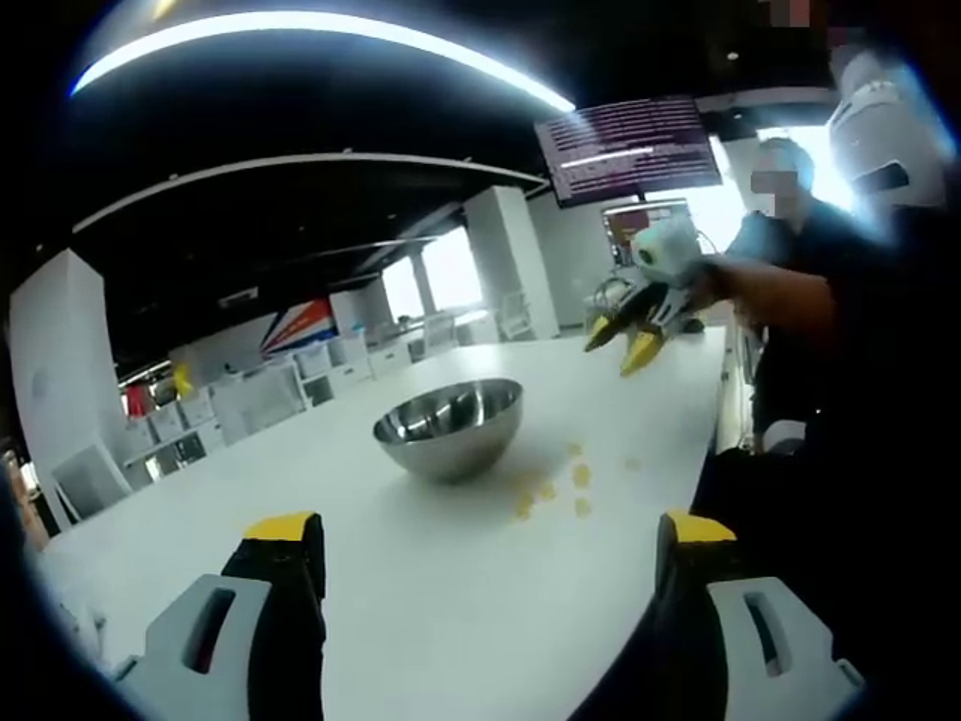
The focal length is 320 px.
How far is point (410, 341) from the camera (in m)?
2.900
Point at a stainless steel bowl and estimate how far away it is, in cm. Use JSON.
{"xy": [469, 442], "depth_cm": 31.9}
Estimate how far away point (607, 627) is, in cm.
14.5
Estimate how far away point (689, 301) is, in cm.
32.5
